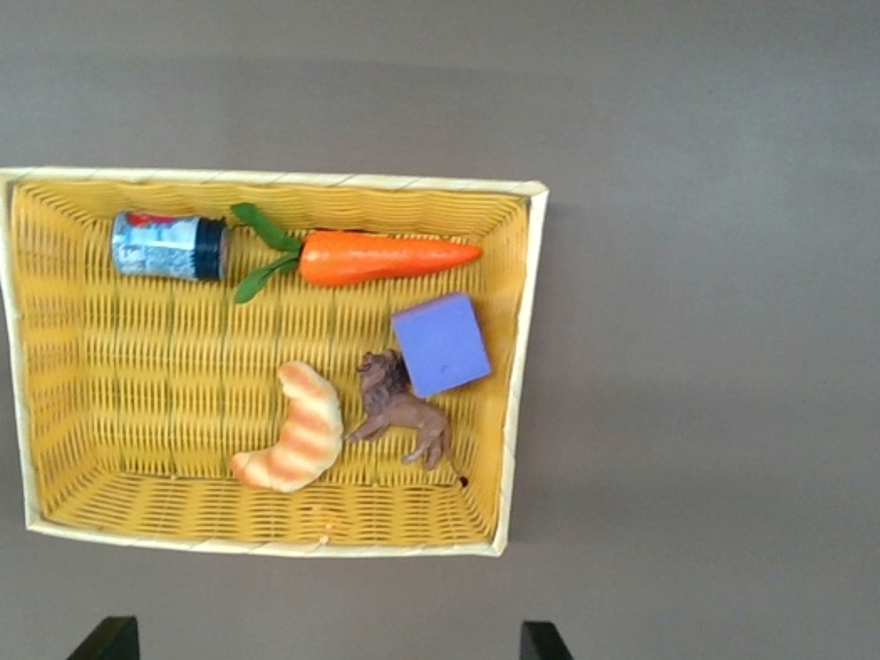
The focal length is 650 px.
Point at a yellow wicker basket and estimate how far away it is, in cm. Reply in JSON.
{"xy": [146, 381], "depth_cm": 54.4}
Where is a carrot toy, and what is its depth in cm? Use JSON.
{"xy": [332, 255], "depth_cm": 49.0}
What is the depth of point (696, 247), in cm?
53.0
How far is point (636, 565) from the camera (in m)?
0.595
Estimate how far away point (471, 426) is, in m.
0.546
